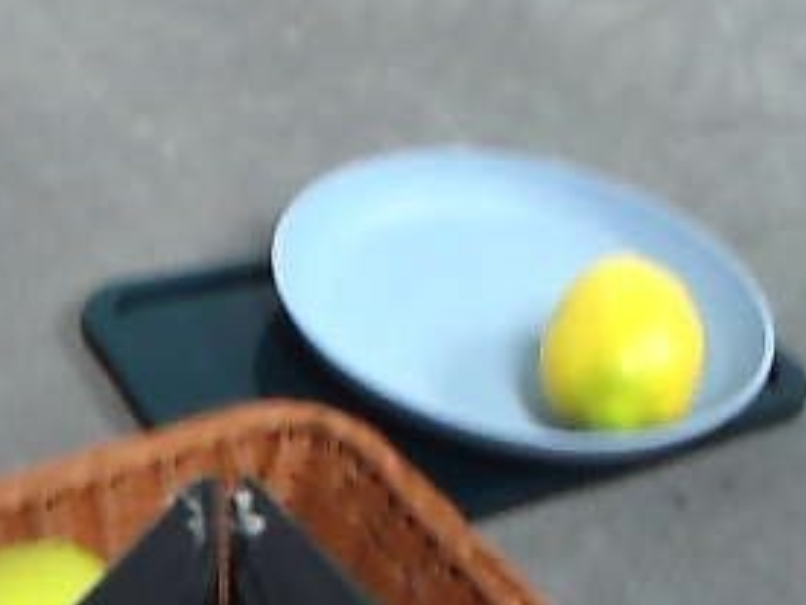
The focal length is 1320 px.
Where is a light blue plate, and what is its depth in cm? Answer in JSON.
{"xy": [424, 261], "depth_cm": 60.4}
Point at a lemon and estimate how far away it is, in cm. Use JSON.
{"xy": [626, 343], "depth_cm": 48.0}
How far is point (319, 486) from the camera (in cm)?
40.5
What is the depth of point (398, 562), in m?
0.38
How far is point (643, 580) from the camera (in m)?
0.45
